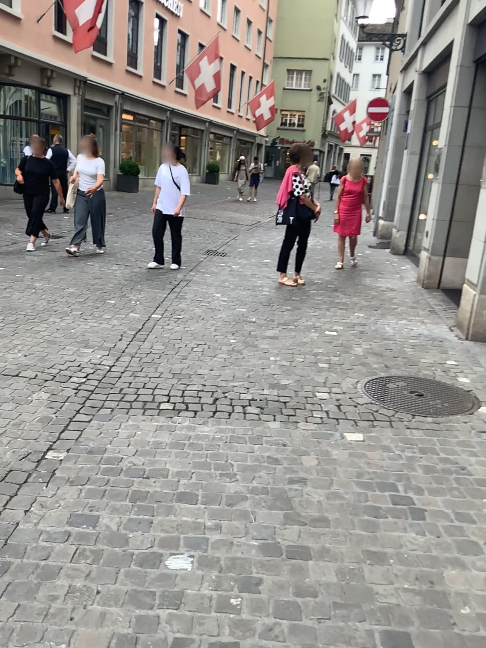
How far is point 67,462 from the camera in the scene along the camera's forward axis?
278 centimetres

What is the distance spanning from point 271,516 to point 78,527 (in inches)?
30.2

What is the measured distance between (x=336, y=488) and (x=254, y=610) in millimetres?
898

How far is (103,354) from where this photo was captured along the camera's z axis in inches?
170

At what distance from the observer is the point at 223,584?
204 centimetres

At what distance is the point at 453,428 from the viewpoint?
11.4 feet

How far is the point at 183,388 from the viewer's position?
3785 millimetres

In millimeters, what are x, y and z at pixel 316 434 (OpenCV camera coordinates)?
(401, 602, 3280)

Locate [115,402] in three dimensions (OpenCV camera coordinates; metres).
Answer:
(-0.75, 0.46, 3.50)

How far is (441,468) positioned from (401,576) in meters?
0.94

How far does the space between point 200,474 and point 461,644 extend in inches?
51.1

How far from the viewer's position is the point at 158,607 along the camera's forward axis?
1911mm

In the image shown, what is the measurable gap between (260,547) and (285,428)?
43.8 inches

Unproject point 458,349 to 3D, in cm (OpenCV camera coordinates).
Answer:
(178, 21, 501)

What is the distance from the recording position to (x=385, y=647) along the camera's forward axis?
1804 mm

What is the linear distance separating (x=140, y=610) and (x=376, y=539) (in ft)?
3.18

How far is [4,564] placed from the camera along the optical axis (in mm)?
2067

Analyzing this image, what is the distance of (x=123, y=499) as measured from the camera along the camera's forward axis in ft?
8.23
